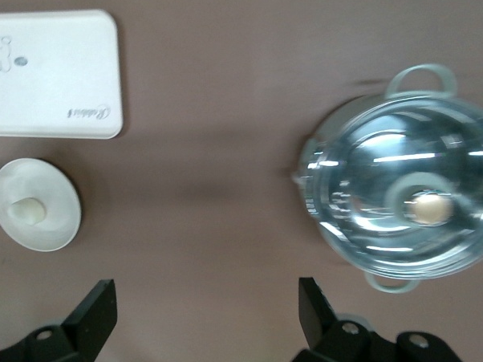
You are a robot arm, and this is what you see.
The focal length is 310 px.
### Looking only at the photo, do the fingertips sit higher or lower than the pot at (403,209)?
The fingertips are lower in the photo.

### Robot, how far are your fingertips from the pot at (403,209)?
Distance is 28.3 cm.

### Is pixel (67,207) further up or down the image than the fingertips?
In the image, pixel (67,207) appears further up.

